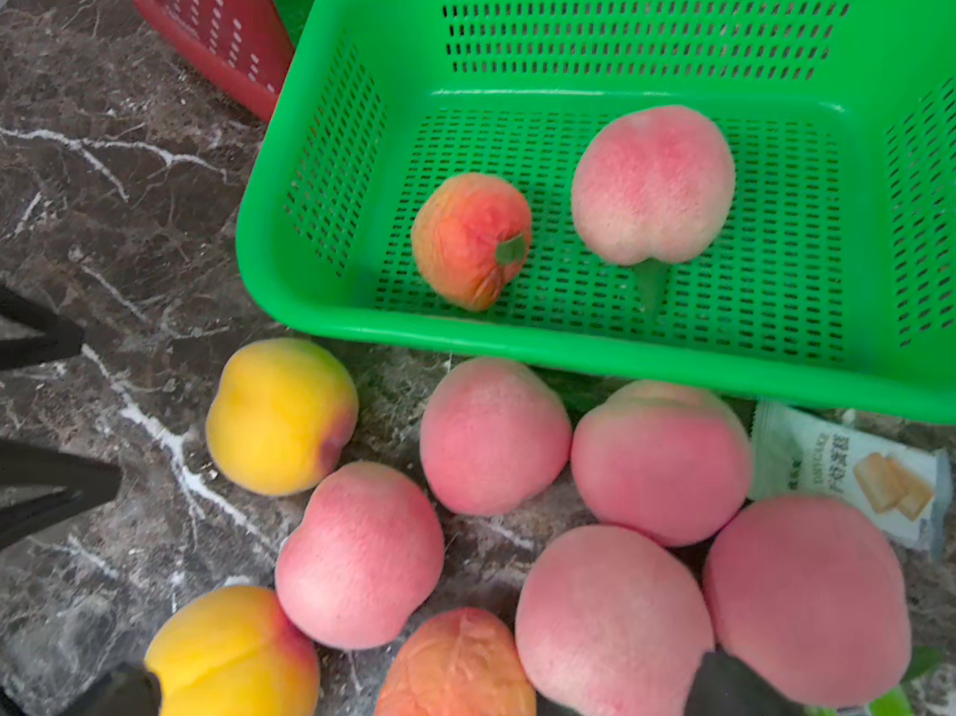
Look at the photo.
Query: Between the basket near x=904, y=281 and the image centre, which has the smaller pixel x-coordinate, the object or the centre?
Result: The centre.
Query: If the photo is cropped starting at the lower edge, would the pink peach near x=804, y=586 be removed before the orange-red peach near x=455, y=713?
Result: No.
Query: Imagine showing someone this image flipped left-to-right; which object would they see farther right, the round yellow matte-skinned peach near x=233, y=661 or the pink peach near x=804, y=586?
Result: The round yellow matte-skinned peach.
Query: If I tell a helper to swap the round yellow matte-skinned peach near x=233, y=661 with the orange-red peach near x=455, y=713, in which direction would they carry the orange-red peach near x=455, y=713 across the image, right or left?
Result: Left.
Query: If the pink peach near x=804, y=586 had been mistakenly moved to exactly where the orange-red peach near x=455, y=713 is, which way would it need to go back in the image, left or right?
Result: Right.
Query: To retreat from the basket near x=904, y=281, should a gripper at the image's centre head right or left in the picture?
Result: Left.
